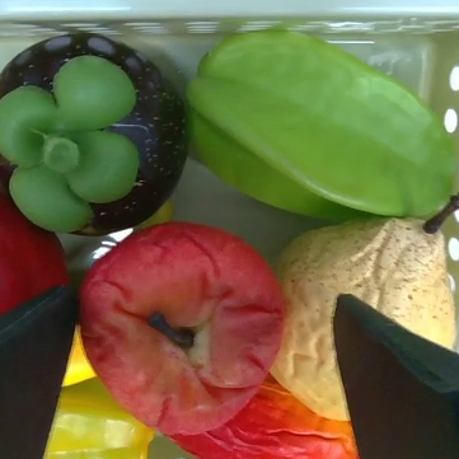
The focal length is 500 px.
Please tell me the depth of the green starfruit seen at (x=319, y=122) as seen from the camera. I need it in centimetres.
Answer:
It's 15.5 centimetres away.
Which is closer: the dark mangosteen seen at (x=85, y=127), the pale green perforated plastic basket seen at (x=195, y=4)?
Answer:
Going with the pale green perforated plastic basket.
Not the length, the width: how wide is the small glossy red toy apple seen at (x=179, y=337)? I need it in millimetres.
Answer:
I'd say 57 millimetres.
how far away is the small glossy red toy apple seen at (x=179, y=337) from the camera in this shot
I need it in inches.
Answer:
5.5 inches, roughly.
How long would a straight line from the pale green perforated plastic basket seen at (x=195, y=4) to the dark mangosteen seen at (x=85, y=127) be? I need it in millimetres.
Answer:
About 49 millimetres apart.
